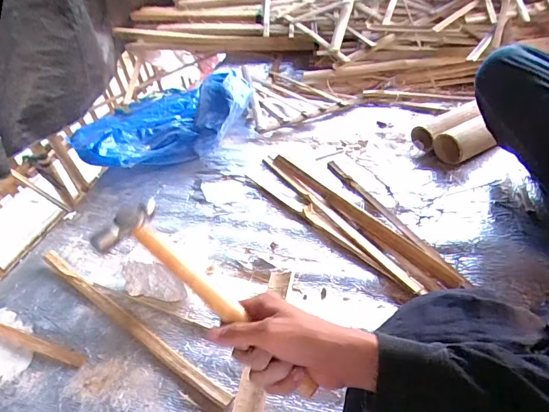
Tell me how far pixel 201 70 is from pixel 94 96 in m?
0.808

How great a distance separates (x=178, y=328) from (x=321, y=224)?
13.04 inches

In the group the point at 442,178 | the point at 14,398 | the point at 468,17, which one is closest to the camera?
the point at 14,398

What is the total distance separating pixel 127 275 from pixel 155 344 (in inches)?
5.15

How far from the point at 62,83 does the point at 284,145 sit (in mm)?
814

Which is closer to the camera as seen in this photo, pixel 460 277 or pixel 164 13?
pixel 460 277

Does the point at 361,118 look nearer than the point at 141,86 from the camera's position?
Yes

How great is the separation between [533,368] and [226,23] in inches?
60.19

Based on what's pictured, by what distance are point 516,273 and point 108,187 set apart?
87.8cm

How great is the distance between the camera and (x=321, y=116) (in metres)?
1.106

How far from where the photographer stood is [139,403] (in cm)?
55.6

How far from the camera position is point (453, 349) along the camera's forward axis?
1.150 ft

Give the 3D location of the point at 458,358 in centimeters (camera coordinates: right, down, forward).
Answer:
(16.2, 13.4, 34.5)

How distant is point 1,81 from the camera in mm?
1103

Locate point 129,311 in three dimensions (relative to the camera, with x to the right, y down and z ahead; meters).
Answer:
(-0.248, 0.181, 0.670)

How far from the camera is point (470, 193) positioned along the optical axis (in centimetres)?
77.9

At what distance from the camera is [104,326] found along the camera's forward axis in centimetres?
65.1

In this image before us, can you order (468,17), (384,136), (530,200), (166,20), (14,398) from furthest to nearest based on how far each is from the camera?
(166,20) > (468,17) > (384,136) > (530,200) > (14,398)

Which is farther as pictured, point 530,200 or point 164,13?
point 164,13

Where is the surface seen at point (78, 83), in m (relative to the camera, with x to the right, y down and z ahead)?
(-0.684, -0.425, 1.362)

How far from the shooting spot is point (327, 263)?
2.377 feet

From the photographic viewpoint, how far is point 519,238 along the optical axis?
67.7cm

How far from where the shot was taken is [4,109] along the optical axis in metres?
1.134
